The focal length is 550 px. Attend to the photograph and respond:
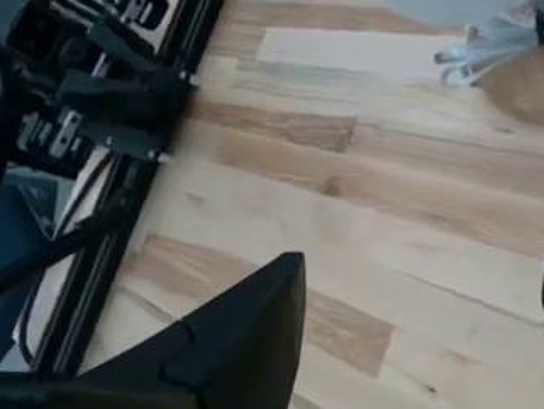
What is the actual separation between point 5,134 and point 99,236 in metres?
0.420

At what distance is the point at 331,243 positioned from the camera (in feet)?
1.722

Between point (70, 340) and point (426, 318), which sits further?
point (70, 340)

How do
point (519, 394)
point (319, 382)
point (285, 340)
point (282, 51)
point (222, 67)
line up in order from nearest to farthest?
point (285, 340)
point (519, 394)
point (319, 382)
point (282, 51)
point (222, 67)

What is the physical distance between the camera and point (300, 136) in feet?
1.934

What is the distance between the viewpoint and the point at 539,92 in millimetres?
381

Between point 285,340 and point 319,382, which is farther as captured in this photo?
point 319,382

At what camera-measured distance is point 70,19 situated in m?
0.513

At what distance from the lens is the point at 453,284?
42.7cm

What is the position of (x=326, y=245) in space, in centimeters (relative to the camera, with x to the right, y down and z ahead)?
(5.4, 3.9, 52.8)

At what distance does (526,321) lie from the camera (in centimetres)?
38.0

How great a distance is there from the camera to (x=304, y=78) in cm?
61.2

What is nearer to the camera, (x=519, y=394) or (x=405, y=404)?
(x=519, y=394)

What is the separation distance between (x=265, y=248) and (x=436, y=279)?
20.1 cm

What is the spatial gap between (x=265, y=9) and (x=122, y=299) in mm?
402

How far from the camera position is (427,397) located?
0.418 m

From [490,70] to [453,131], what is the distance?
2.76 inches

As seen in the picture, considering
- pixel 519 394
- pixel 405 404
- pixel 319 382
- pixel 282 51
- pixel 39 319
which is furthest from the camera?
pixel 39 319

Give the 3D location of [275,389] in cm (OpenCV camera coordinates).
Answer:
(0.1, 2.9, 8.8)

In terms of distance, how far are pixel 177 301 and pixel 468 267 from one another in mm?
355

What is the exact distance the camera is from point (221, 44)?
2.408ft

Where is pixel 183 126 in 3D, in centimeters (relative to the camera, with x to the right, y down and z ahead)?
(-10.9, -10.2, 73.9)

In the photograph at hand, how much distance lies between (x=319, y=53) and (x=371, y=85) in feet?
0.307
